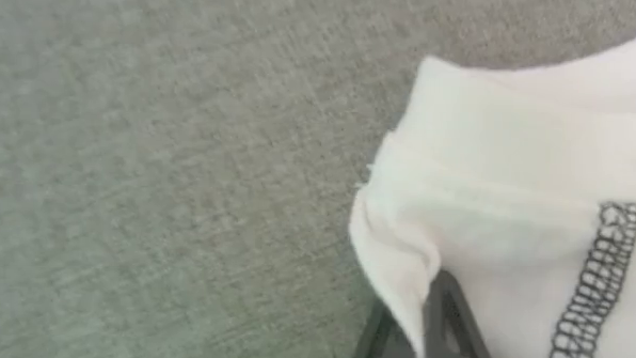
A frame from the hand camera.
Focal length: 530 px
camera-to-spot at pixel (305, 151) distance - 4.3 inches
lens-to-spot at pixel (309, 81) distance - 4.4 inches
camera range to the spot at pixel (351, 278) - 4.0 inches
lens-to-spot at pixel (442, 206) distance - 3.7 inches
the spot at pixel (260, 285) depth value - 4.1 inches
depth of the spot at pixel (514, 180) - 3.7 inches
the spot at pixel (245, 299) depth estimate - 4.0 inches
